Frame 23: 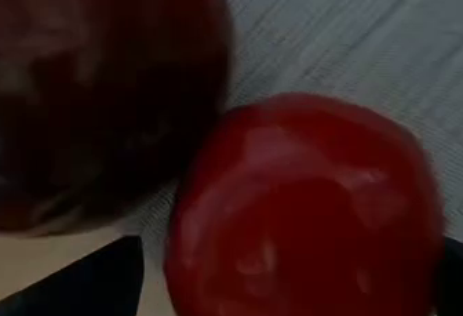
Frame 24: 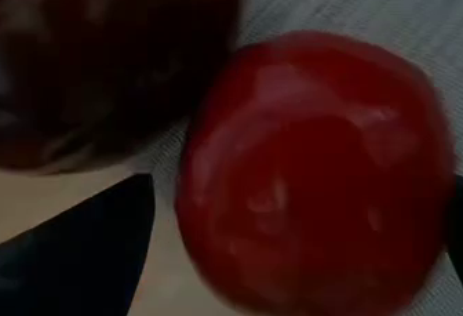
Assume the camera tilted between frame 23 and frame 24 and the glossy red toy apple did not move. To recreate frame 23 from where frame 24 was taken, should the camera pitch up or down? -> up
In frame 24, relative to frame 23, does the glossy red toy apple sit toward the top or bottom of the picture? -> top
